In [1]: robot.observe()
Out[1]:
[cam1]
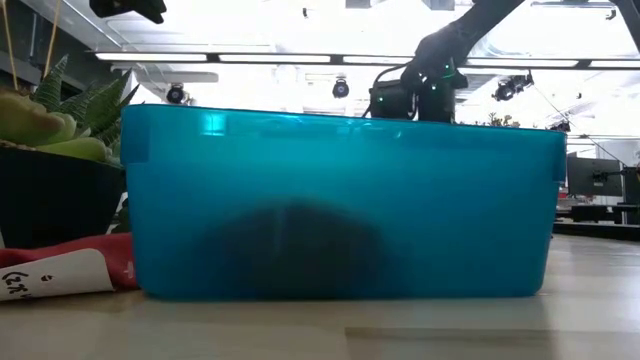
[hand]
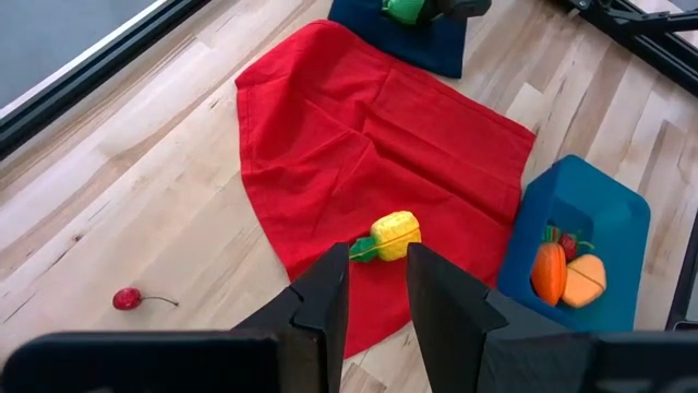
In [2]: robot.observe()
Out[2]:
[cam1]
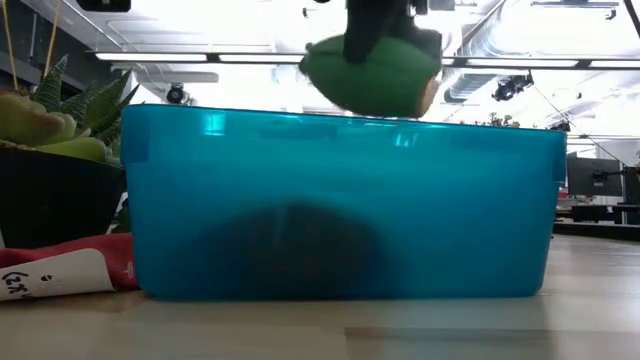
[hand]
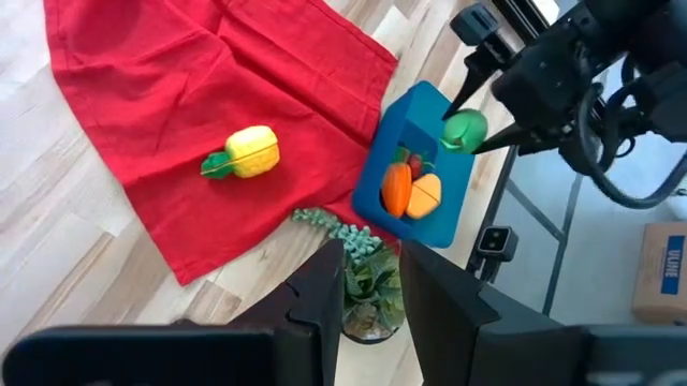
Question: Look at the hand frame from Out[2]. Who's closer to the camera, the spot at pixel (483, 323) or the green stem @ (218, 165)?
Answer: spot at pixel (483, 323)

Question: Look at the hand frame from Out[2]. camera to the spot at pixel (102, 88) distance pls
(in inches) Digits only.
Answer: 12.6

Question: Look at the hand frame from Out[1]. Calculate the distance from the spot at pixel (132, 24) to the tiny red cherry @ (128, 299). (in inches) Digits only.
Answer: 12.7

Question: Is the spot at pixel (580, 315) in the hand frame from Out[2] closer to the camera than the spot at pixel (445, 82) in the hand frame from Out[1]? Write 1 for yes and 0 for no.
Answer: 0

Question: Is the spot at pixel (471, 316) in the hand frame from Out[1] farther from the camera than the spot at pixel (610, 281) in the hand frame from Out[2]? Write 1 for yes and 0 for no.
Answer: 0

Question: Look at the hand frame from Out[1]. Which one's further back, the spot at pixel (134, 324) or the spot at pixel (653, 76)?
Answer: spot at pixel (653, 76)

